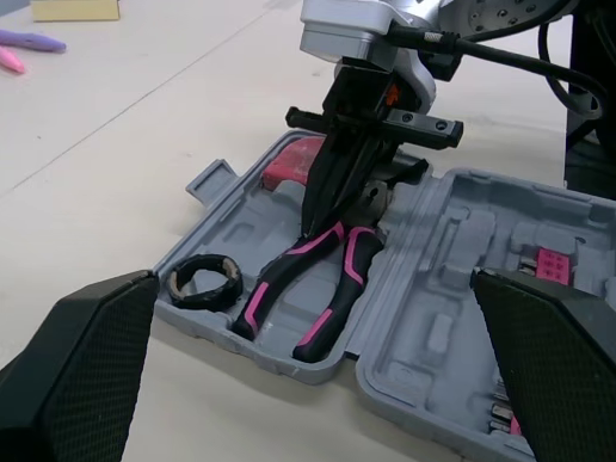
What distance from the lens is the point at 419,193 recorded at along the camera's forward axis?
32.4 cm

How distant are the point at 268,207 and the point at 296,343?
0.11 m

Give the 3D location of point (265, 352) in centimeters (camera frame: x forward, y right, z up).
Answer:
(22.7, -2.1, -6.0)

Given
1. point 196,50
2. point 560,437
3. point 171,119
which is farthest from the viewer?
point 196,50

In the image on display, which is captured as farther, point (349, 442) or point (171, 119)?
point (171, 119)

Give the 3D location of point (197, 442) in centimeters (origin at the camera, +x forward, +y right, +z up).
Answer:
(21.2, -5.1, -9.8)

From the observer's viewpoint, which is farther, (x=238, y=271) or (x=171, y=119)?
(x=171, y=119)

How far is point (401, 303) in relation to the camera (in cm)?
25.5

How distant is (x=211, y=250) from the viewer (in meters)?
0.29

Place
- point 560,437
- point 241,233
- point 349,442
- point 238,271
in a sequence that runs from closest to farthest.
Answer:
1. point 560,437
2. point 349,442
3. point 238,271
4. point 241,233

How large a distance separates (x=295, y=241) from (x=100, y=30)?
1.739 ft

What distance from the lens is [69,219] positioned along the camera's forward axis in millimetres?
337

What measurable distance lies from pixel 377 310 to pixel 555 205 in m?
0.16

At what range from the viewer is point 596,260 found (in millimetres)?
286

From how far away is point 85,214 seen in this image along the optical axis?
341 millimetres

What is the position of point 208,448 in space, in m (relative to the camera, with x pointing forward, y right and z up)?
(0.210, -0.046, -0.100)

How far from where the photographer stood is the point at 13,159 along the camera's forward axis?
1.308 ft

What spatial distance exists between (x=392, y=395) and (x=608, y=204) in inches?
8.03

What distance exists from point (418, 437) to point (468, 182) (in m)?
0.19

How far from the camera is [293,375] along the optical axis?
0.738 feet

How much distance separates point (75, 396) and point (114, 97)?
1.599 ft

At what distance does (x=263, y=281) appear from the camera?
262 millimetres

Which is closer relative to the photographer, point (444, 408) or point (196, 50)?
point (444, 408)
